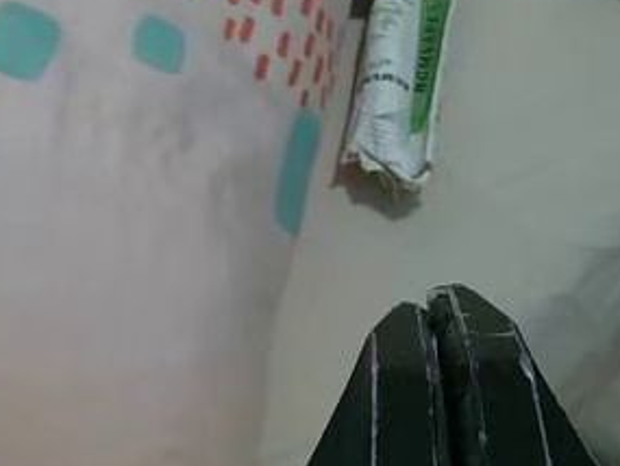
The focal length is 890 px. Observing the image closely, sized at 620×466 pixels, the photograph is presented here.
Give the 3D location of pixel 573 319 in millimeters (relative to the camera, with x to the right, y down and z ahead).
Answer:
(95, 31, 320)

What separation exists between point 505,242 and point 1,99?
0.18m

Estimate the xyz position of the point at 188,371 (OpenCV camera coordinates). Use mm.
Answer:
(-30, 34, 226)

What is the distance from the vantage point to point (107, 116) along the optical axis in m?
0.23

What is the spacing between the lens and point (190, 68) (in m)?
0.24

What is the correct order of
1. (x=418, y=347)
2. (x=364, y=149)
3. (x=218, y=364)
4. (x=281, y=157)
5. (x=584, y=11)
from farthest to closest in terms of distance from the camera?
1. (x=584, y=11)
2. (x=364, y=149)
3. (x=281, y=157)
4. (x=218, y=364)
5. (x=418, y=347)

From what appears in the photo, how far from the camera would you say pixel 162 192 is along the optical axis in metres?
0.23

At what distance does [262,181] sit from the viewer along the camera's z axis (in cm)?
25.5

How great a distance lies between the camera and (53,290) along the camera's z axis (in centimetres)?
21.1

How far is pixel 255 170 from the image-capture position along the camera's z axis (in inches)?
9.97

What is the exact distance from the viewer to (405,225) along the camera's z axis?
0.32 m

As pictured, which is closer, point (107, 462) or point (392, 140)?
point (107, 462)

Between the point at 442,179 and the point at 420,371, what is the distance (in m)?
0.24

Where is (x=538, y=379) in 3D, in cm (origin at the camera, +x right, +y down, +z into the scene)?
(2.2, 1.4, 8.4)

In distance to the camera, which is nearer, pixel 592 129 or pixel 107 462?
pixel 107 462

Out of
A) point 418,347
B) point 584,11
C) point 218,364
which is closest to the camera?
point 418,347

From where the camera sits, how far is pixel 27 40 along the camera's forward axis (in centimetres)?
22.6

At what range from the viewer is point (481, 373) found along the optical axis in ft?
0.28

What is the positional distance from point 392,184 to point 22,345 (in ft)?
0.49

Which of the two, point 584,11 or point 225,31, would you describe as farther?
point 584,11

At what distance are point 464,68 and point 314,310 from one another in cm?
12.2

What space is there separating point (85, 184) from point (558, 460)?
16.5cm

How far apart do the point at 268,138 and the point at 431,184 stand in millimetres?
89
